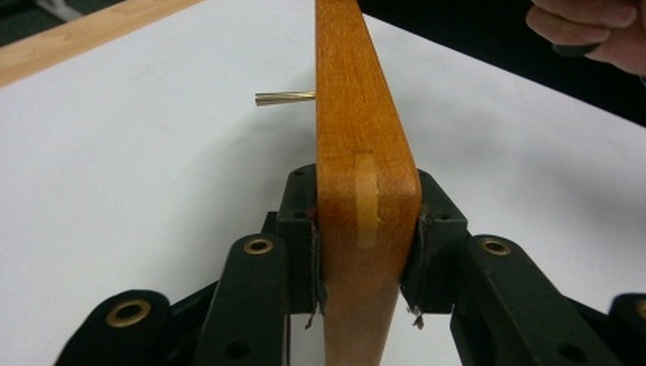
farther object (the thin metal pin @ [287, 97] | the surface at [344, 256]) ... the thin metal pin @ [287, 97]
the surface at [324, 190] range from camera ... 73 mm
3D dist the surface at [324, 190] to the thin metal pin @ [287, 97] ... 207 mm
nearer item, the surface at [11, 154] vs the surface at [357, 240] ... the surface at [357, 240]
